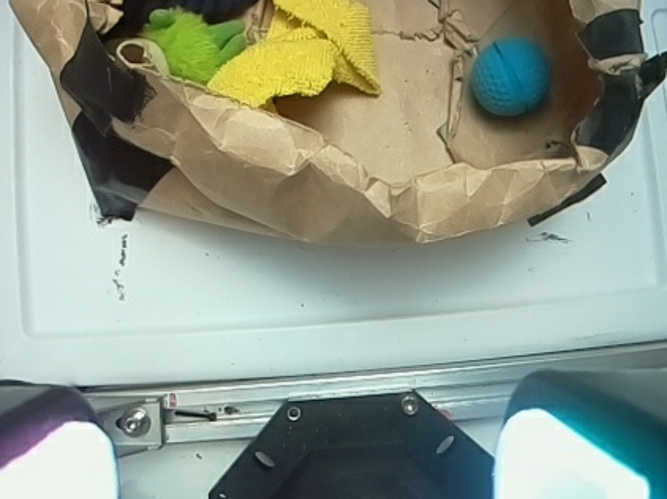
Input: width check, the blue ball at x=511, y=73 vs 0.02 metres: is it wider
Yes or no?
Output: Yes
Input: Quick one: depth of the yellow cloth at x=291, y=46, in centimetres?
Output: 26.2 centimetres
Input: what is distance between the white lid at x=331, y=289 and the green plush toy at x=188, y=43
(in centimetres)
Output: 15.2 centimetres
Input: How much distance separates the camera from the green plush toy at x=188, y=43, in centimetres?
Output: 27.1 centimetres
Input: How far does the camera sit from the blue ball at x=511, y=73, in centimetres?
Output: 26.1 centimetres
